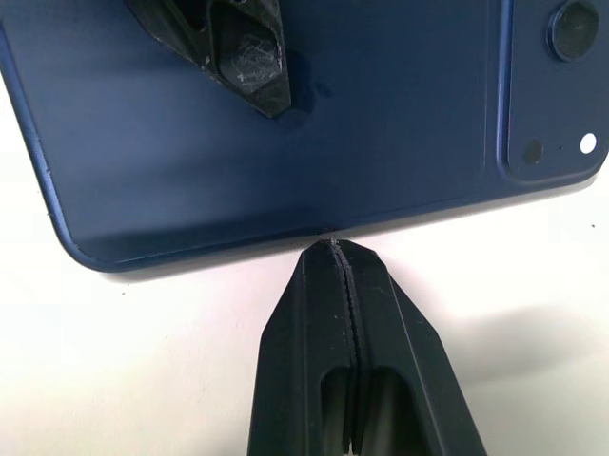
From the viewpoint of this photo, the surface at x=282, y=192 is 9.4 centimetres away.
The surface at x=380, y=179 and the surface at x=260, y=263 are 3.9 centimetres apart.
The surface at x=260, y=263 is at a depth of 9.8 centimetres.
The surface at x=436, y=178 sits 10.7 centimetres from the camera.
